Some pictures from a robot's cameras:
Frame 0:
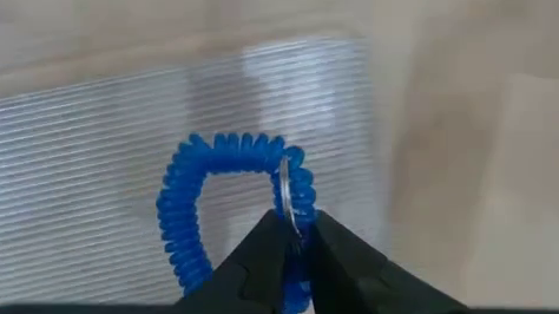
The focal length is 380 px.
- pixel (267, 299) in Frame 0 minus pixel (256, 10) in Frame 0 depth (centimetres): -10
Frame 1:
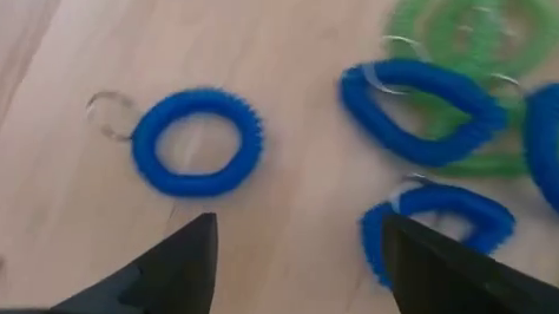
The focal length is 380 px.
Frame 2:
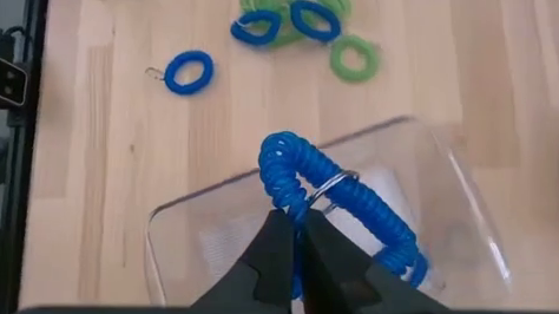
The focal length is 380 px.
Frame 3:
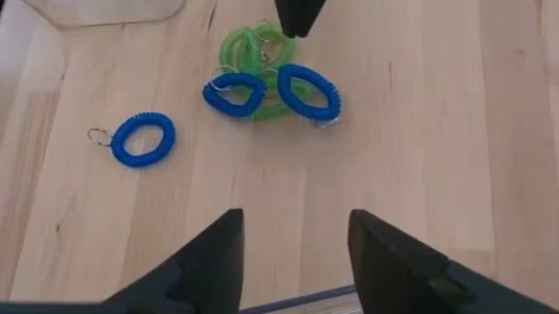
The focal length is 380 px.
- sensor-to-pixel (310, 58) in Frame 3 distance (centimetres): 34
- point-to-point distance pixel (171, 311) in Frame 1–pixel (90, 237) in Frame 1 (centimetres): 11
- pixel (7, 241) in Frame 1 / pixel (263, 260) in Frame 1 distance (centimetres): 11
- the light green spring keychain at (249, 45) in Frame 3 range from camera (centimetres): 34
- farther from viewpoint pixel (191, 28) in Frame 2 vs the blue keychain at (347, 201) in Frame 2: pixel (191, 28) in Frame 2
